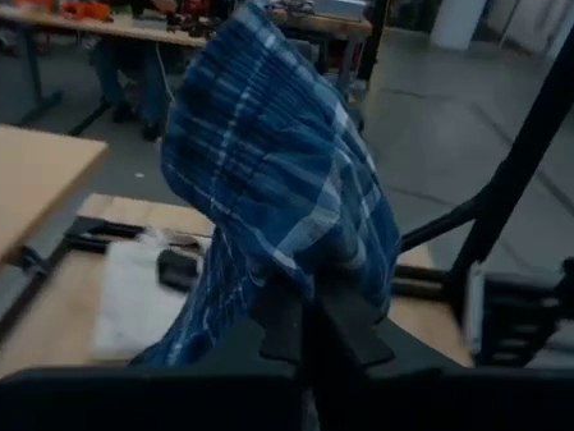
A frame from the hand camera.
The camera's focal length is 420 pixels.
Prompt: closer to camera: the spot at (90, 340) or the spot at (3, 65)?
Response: The spot at (90, 340)

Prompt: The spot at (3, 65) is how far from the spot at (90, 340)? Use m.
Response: 3.97 meters

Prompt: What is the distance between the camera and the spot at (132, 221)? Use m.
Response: 0.84 meters

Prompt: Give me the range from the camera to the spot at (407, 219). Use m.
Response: 2.57 meters

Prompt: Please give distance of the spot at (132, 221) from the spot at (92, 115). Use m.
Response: 2.61 meters

